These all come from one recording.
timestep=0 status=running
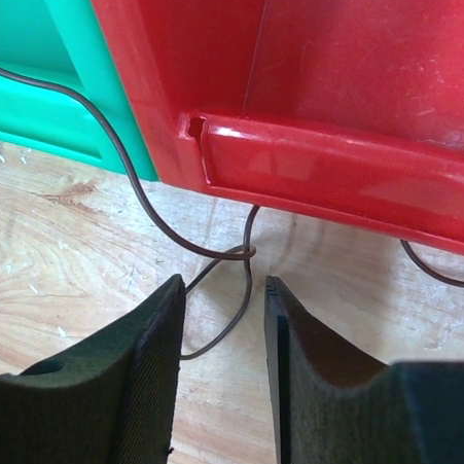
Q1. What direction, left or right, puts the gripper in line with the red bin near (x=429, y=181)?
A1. right

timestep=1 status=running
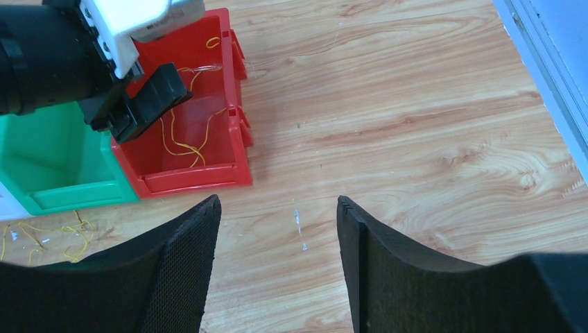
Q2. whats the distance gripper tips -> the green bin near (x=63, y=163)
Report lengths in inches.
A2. 13.3

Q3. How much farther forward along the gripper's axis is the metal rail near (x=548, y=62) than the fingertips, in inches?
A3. 9.7

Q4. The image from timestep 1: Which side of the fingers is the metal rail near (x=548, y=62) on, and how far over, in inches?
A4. right: 12.5

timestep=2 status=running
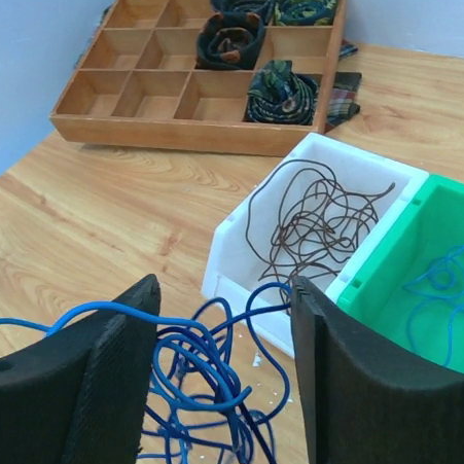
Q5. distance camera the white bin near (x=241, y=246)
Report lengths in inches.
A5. 15.5

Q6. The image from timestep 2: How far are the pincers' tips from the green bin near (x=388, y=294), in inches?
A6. 10.3

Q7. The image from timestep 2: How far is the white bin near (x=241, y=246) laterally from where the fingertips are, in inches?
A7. right: 0.1

